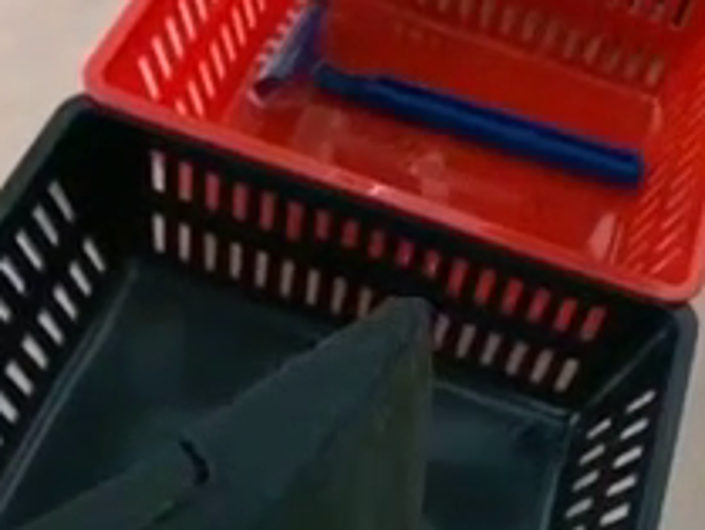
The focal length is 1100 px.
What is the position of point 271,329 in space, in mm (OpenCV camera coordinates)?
(-20, 16, 297)

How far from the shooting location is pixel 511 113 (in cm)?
32.5

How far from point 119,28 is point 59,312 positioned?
0.069 m

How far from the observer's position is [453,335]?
0.284m

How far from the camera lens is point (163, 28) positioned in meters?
0.285

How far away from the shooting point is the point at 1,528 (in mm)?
272

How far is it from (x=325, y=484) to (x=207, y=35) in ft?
0.808

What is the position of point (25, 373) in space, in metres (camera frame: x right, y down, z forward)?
(-0.074, 0.024, 0.275)

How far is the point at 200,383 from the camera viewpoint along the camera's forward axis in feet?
0.951

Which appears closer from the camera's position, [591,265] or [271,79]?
[591,265]

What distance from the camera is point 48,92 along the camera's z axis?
328mm

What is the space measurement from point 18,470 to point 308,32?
0.140 meters

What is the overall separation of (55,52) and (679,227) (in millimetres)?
188

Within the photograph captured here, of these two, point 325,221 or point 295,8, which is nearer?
point 325,221

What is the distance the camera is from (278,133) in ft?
1.059

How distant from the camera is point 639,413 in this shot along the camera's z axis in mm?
249
